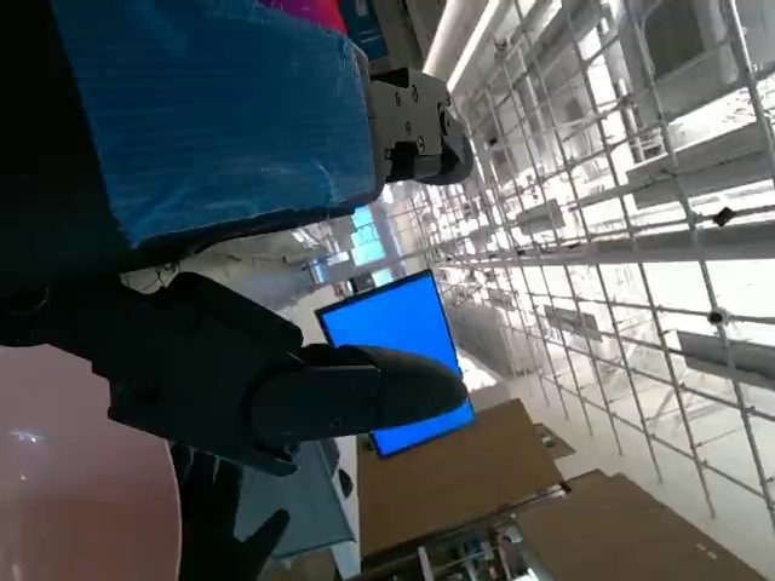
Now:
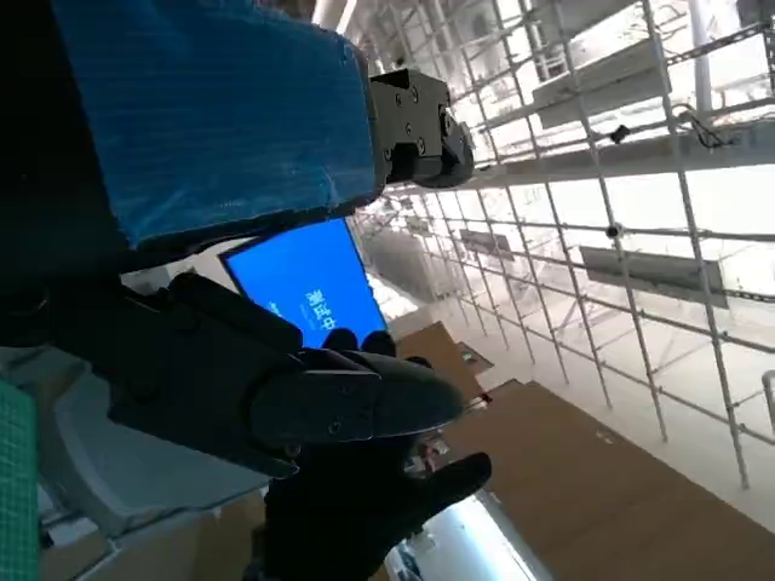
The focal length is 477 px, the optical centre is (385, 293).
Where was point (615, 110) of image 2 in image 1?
[719, 192]
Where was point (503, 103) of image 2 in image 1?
[595, 182]
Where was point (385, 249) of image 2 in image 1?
[466, 321]
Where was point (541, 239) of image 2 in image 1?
[633, 320]
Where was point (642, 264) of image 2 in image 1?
[751, 355]
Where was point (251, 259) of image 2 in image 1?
[344, 316]
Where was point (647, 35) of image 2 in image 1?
[754, 119]
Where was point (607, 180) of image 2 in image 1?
[709, 263]
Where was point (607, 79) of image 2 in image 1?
[709, 161]
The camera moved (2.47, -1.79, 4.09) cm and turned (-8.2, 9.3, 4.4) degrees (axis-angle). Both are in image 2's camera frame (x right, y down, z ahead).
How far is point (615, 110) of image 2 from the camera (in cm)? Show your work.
Same point in image 1: (719, 192)
Lens distortion: small
Corrected for the turn = (719, 192) rotated by (8.2, -9.3, -4.4) degrees = (615, 109)
Disparity in y = 109 - 110 = -1 px, too small to triangulate
Estimated depth ≈ 275.1 cm
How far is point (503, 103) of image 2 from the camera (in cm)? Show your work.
Same point in image 1: (595, 182)
Lens distortion: small
Corrected for the turn = (595, 182) rotated by (8.2, -9.3, -4.4) degrees = (504, 102)
Disparity in x = 504 - 503 = 1 px, too small to triangulate
Estimated depth ≈ 371.3 cm
